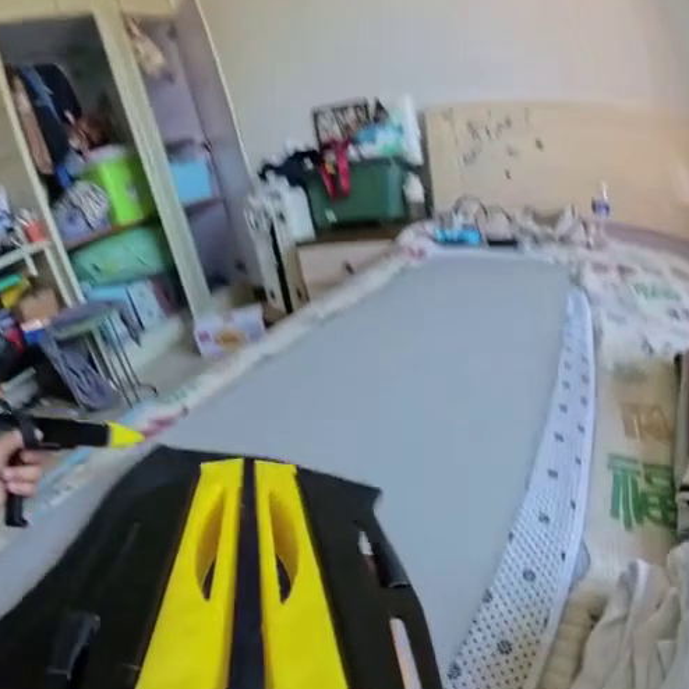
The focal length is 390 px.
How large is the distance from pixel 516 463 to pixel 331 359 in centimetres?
41.4

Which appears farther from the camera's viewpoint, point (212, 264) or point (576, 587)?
point (212, 264)

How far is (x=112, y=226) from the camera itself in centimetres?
240.2

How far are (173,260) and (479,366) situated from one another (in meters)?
2.495

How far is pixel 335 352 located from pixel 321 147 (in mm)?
2003

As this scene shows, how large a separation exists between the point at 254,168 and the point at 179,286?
1.074 m

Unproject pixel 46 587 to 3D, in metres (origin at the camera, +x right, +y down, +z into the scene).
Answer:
(-0.309, 0.237, 0.273)

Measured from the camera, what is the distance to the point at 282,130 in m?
2.771

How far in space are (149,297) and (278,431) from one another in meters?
2.686

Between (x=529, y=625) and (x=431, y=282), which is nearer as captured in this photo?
(x=529, y=625)

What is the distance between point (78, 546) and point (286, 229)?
2303 millimetres

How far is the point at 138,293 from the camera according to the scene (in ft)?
8.917

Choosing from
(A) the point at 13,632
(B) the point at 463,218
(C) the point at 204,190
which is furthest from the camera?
(C) the point at 204,190

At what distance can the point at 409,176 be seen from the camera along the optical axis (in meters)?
2.352

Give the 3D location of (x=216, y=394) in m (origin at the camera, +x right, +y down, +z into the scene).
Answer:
(-0.230, 0.083, 0.690)

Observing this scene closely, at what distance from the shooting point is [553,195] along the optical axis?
6.862 feet

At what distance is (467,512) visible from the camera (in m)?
0.368

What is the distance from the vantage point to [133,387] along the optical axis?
2.274 m

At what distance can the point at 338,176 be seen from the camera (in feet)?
7.597

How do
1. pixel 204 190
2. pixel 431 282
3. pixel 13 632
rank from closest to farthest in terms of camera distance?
pixel 13 632 → pixel 431 282 → pixel 204 190

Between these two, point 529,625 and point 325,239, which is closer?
point 529,625

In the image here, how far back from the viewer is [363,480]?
0.422m

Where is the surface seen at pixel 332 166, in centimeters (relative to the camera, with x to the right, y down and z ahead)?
(-2.9, -105.3, 231.8)
